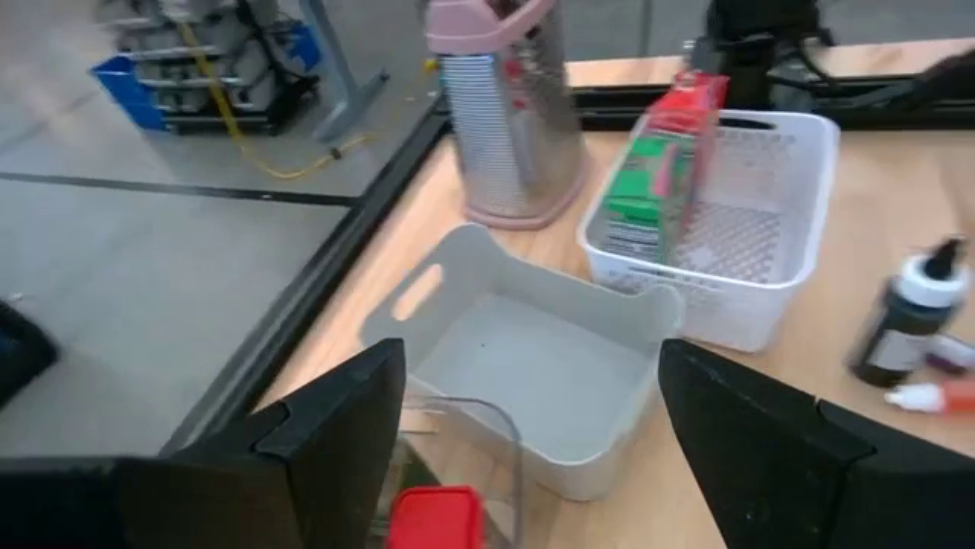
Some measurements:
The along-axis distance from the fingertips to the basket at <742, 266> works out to 11.6 in.
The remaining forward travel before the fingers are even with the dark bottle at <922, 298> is 5.9 in.
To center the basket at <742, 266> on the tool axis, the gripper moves 7.8 in to the right and 2.9 in down.
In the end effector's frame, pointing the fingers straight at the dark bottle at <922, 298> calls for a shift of 8.8 in to the right and 1.8 in down.
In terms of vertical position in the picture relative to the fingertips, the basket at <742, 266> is further up.
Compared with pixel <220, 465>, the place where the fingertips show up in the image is higher.
